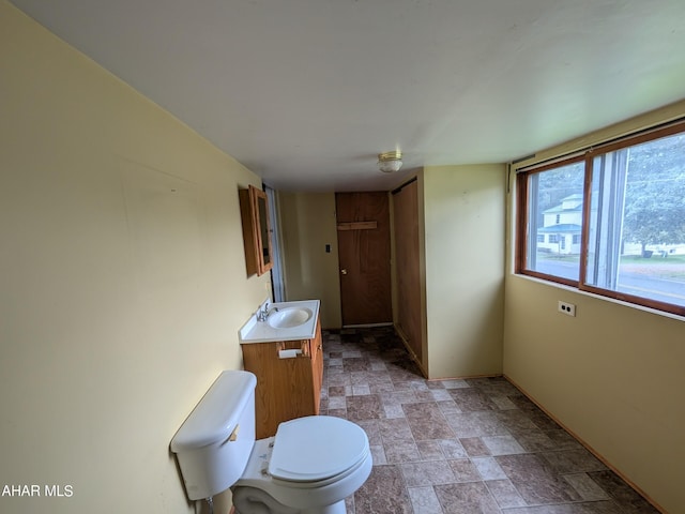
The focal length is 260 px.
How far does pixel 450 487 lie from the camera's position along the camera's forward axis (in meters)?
1.62

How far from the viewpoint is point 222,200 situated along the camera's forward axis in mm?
1705

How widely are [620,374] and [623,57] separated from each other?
5.61 ft

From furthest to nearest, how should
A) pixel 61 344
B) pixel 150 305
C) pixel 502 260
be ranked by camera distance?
pixel 502 260 > pixel 150 305 > pixel 61 344

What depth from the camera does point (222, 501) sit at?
4.65ft

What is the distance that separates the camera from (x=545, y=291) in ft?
7.00

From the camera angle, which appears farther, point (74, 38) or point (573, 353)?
point (573, 353)

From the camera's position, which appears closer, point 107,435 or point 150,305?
point 107,435

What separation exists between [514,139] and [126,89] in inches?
82.0

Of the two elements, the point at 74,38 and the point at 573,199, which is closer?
the point at 74,38

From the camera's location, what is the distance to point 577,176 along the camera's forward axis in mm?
1915

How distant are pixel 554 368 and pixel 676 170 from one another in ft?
4.96

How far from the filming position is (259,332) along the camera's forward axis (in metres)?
2.02

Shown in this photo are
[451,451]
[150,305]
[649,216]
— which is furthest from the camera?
[451,451]

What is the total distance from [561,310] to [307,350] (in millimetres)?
1905

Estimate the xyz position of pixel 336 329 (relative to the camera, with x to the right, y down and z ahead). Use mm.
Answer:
(-93, 1139, 4172)

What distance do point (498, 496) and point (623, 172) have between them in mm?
2070

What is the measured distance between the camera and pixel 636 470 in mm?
1528

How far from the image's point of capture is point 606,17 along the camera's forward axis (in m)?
0.69

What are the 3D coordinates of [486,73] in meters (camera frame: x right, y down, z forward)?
(0.50, -0.64, 0.92)

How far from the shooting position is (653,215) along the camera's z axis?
4.76ft

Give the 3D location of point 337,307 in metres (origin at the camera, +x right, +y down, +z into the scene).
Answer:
(-0.08, 0.80, 4.14)

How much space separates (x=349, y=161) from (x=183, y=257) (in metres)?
1.41
